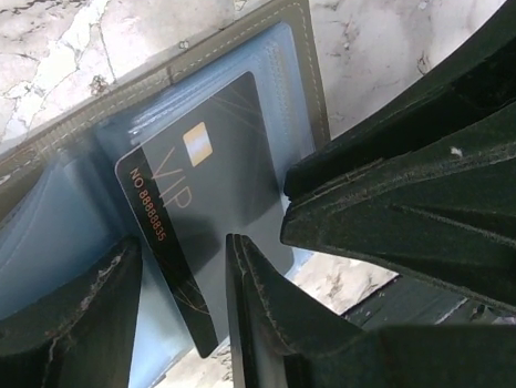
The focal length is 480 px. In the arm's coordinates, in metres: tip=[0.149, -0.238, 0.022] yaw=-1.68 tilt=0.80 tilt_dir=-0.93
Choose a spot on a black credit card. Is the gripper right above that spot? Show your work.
Black credit card: pixel (198, 183)
Where the gripper would land: (182, 243)
Gap right in the image: about 0.006 m
Gap up in the image: about 0.019 m
Image right, in the arm's axes = (cos(yaw), sin(yaw)) = (cos(-1.68), sin(-1.68)) = (-0.109, -0.994)
Image up, in the arm's axes = (-sin(yaw), cos(yaw)) = (0.994, -0.109)
Move = gap right * image right + gap up * image up = 0.006 * (-0.109, -0.994) + 0.019 * (0.994, -0.109) = (0.018, -0.008) m
New position = tip + move = (0.149, -0.238) + (0.018, -0.008) = (0.167, -0.246) m
Distance to move = sqrt(0.018^2 + (-0.008)^2) = 0.01970 m
Lined up (within 0.02 m)? 0.01970 < 0.02, so yes
